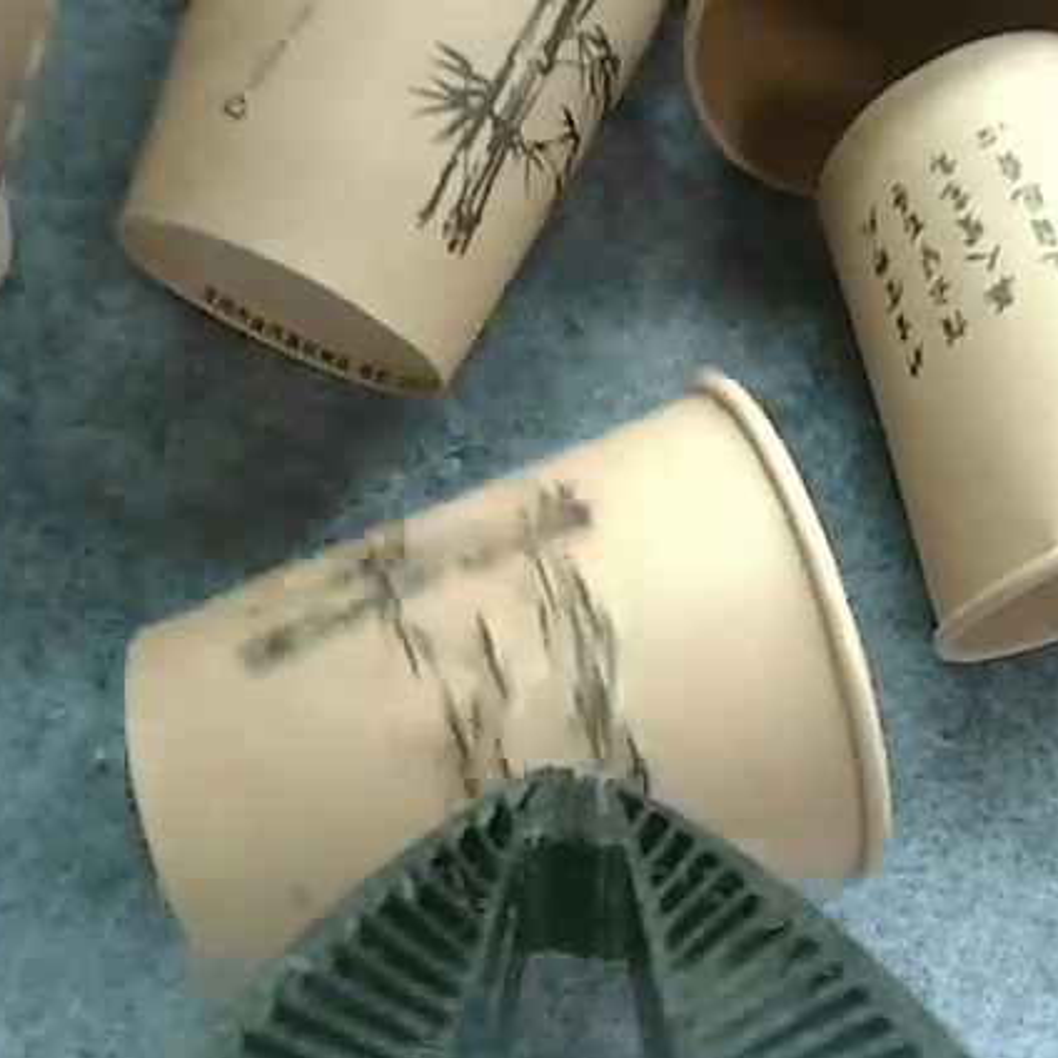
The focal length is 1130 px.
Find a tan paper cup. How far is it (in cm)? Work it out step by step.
Pixel: (625, 610)
Endpoints: (129, 718), (850, 615)
Span in pixels = √((850 - 129)² + (718 - 615)²) = 728 px
Physical span ≈ 9.4 cm
Depth = focal length × physical span / span in pixels = 1130 × 9.4 / 728 = 14.6 cm
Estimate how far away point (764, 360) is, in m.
0.224
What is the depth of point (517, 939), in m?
0.109
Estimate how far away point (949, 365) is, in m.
0.170
